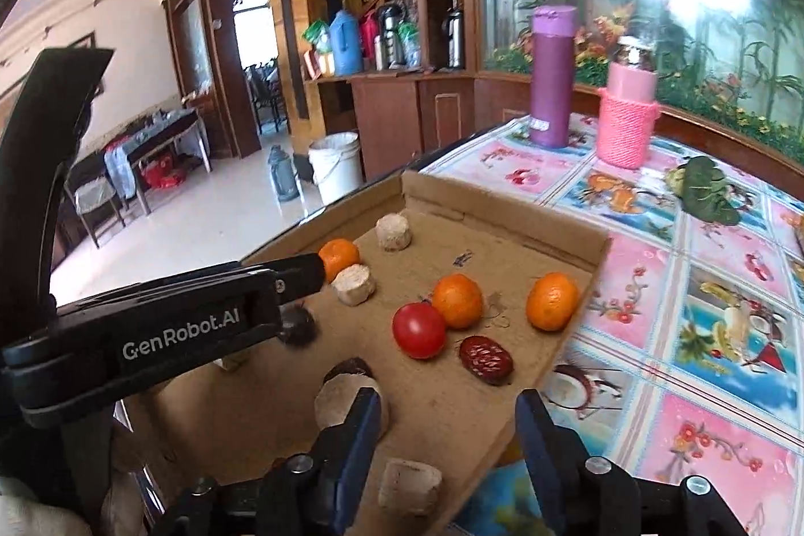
To grasp the red tomato, what opening width is needed? Tell me briefly. -> Probably around 3.0 cm.
For my depth test, please say which of the worktop and the pink-sleeved bottle is the farther object. Answer in a sentence. -> That's the pink-sleeved bottle.
I'm curious how wide the red date is. Answer in a sentence. -> It measures about 2.1 cm.
I'd like the real length of the red date, please. Tell me briefly. -> close to 3.2 cm
Tell me the distance from the camera to the purple flask. Tell me briefly. -> 39.3 cm.
Depth-wise, which is further back, the cut pale cake or the red date? Tell me briefly. -> The red date, I'd say.
